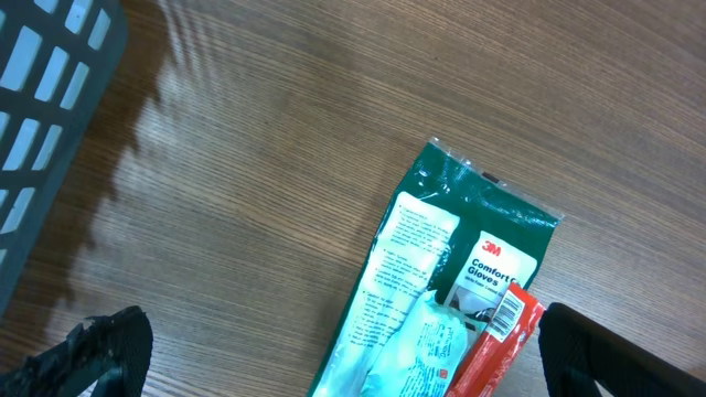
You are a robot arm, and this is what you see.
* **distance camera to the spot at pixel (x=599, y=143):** 0.31 metres
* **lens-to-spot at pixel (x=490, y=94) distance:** 0.29 metres
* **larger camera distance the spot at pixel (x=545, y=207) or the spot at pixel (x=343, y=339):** the spot at pixel (x=545, y=207)
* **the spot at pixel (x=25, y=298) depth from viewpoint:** 0.24 metres
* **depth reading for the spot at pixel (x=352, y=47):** 0.27 metres
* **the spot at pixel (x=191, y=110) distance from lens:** 0.25 metres
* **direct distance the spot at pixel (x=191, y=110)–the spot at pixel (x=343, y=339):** 0.19 metres
